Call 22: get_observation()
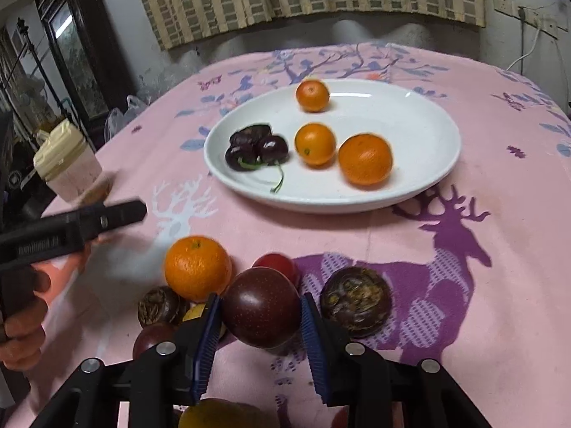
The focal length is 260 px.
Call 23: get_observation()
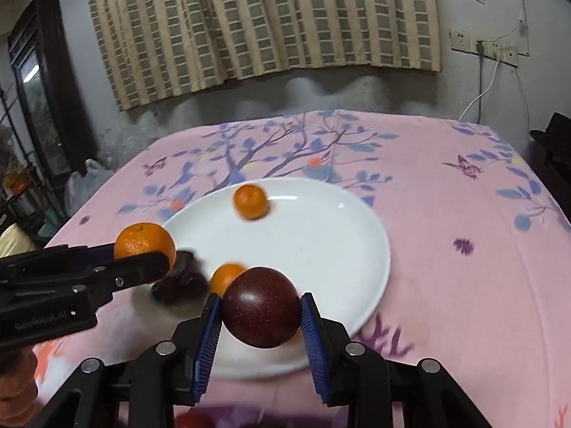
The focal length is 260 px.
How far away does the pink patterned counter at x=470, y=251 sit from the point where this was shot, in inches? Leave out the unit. 8.2
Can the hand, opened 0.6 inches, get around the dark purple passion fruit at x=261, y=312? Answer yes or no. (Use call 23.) No.
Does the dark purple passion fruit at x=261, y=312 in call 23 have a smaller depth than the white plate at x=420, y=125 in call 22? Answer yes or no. Yes.
